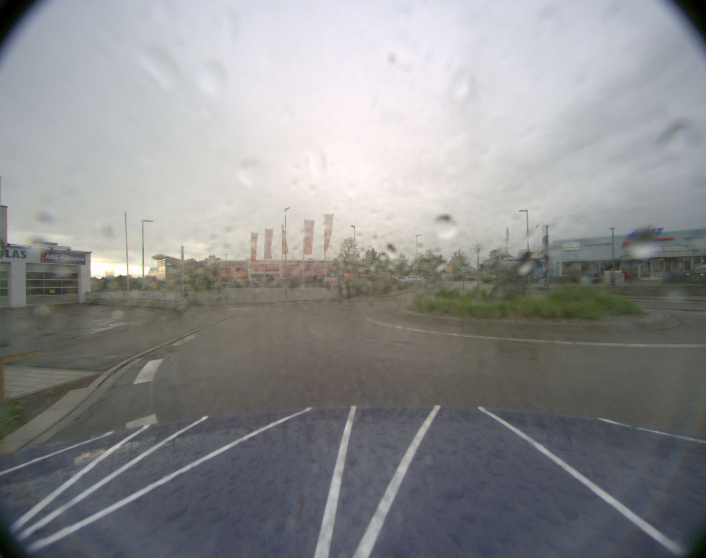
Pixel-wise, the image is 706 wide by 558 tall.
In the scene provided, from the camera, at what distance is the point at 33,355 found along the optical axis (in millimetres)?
6366

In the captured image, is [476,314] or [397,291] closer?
[476,314]

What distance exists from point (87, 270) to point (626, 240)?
61094 millimetres

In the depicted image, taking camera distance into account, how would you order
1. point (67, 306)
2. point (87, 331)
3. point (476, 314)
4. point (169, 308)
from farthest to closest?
1. point (67, 306)
2. point (169, 308)
3. point (87, 331)
4. point (476, 314)

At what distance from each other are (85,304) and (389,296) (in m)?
28.8

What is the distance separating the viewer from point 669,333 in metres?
6.57

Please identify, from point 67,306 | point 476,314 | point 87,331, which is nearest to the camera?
point 476,314

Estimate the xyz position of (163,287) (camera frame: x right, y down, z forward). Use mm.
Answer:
(-47436, 1334, 61442)

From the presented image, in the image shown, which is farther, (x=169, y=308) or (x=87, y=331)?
(x=169, y=308)

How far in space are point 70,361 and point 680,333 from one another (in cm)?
1522

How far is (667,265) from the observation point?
30.2 meters

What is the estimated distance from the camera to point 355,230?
28667 millimetres

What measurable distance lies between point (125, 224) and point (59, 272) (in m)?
8.72

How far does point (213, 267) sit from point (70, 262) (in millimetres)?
23830

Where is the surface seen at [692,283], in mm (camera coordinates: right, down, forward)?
(23364, 105, 17133)

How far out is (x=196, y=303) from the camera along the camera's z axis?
1823 inches

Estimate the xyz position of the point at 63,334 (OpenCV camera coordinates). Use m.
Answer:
(-10.86, 1.95, 9.25)

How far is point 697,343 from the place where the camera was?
222 inches

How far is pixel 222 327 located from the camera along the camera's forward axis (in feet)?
35.3

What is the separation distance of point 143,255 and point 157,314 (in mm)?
9430

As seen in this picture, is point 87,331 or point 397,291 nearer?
point 87,331

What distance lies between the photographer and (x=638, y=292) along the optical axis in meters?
18.1

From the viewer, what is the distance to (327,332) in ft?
28.8
